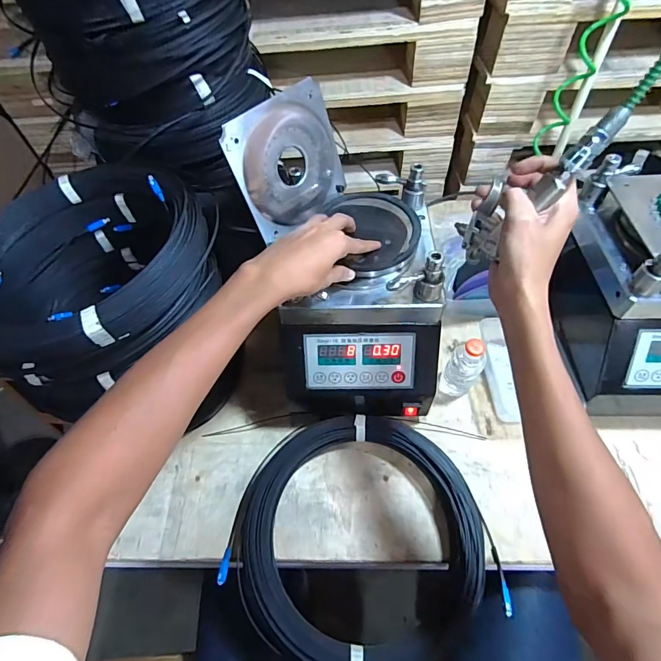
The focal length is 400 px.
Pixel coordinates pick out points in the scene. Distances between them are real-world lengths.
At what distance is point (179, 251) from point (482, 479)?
538 mm

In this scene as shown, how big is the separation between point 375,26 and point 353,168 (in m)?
0.332

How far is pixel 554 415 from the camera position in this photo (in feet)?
1.136

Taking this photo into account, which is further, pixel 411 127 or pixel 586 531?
pixel 411 127

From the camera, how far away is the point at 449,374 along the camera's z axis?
26.23 inches

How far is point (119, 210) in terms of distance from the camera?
61.2 centimetres

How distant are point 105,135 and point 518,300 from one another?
2.105 feet

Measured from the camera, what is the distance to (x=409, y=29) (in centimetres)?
77.3

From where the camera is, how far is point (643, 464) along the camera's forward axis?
2.052 ft

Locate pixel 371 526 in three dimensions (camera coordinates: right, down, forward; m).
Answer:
(0.058, 0.280, 0.587)

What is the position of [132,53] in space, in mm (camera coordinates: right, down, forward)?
(-262, -366, 510)

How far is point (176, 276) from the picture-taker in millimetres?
464

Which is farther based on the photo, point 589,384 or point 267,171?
point 589,384

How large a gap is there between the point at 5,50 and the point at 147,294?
82.4cm

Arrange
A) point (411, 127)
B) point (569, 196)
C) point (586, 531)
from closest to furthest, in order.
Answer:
1. point (586, 531)
2. point (569, 196)
3. point (411, 127)

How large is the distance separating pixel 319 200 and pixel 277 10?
59.0 centimetres

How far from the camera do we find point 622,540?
12.35 inches

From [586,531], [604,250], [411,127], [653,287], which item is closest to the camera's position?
[586,531]

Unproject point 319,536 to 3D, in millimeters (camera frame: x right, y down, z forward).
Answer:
(-18, 291, 581)

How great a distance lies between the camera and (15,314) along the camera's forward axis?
554 mm

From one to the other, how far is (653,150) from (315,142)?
3.140 feet

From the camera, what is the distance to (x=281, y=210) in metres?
0.561

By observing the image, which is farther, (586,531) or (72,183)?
(72,183)
